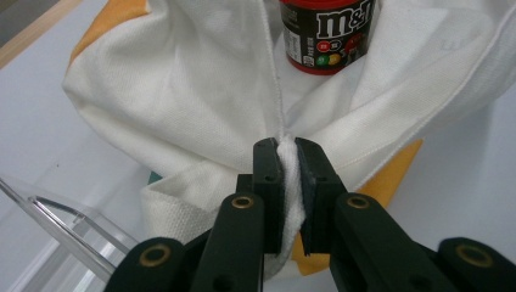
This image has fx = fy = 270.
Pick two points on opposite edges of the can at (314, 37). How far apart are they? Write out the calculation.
Actual size: about 5.8 cm
Edge pixels: (284, 37), (366, 37)
Size in the image = 366 - 284 = 82 px
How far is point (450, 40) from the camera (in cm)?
12.2
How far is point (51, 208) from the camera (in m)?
0.191
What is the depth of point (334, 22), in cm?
16.3
